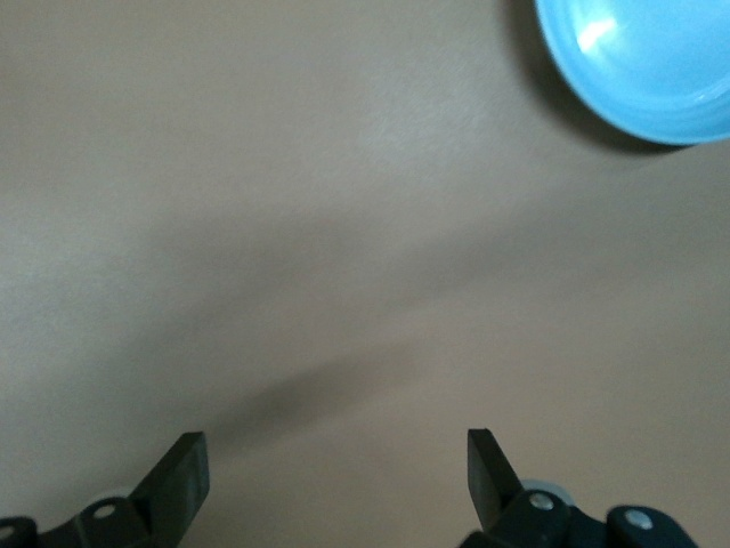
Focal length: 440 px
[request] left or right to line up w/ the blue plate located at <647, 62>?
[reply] Right
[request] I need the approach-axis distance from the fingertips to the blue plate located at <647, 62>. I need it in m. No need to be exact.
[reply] Roughly 0.12 metres
